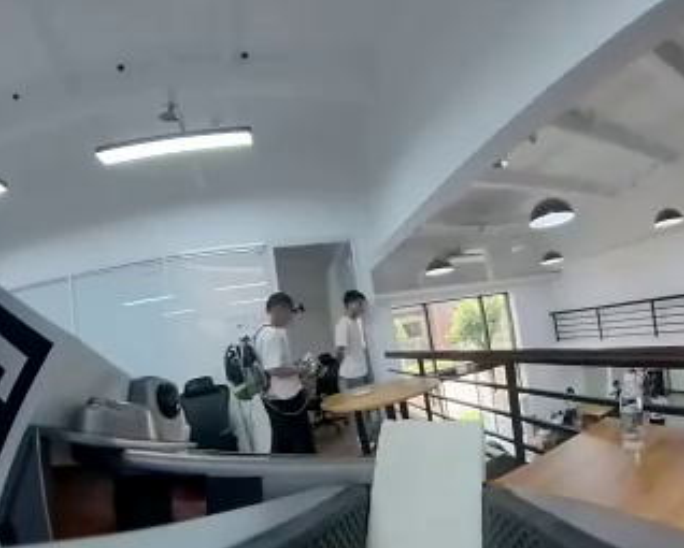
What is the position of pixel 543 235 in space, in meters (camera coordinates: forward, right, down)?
(5.789, 3.965, -0.919)

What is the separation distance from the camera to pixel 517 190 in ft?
15.308

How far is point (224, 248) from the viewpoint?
339.6 centimetres

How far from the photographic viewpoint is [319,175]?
140.86 inches

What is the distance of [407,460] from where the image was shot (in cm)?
9.0

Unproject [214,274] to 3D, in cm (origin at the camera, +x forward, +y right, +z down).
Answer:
(340.3, -130.6, -2.1)

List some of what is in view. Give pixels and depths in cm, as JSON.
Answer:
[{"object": "food", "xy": [426, 514], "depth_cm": 8.0}]

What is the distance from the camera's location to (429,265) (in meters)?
5.599

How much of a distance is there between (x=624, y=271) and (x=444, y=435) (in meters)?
7.102

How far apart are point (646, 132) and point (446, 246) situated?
12.293 feet

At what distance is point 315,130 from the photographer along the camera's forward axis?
3445 millimetres

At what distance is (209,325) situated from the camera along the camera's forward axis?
10.972 feet

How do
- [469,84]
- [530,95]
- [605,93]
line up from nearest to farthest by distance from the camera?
[530,95], [469,84], [605,93]

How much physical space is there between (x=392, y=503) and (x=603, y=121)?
5019 mm

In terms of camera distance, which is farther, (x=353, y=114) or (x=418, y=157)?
(x=353, y=114)

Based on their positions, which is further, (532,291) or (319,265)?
(532,291)

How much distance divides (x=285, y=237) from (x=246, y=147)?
3.374 ft

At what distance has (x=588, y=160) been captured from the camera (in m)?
4.032
